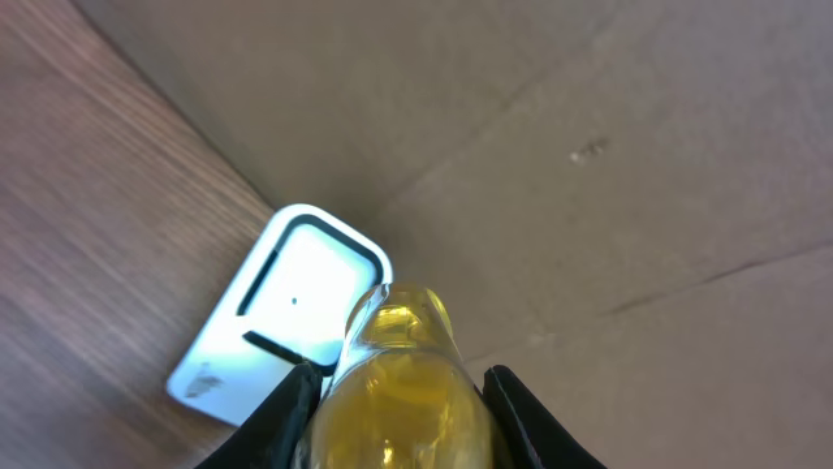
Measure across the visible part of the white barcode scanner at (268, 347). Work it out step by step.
True size ~ 13.4 cm
Endpoints: (223, 420), (347, 225)
Size in the image = sqrt((347 - 223)**2 + (420 - 225)**2) = 231 px
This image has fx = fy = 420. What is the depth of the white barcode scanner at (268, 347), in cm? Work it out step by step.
Distance from the camera = focal length * true size / size in the image = 420 * 13.4 / 231 = 24.4 cm
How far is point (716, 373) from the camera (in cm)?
24.9
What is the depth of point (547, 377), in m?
0.320
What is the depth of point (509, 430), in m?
0.073
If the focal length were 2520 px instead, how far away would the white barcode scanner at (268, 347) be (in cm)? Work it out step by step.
Distance from the camera = focal length * true size / size in the image = 2520 * 13.4 / 231 = 146.2 cm
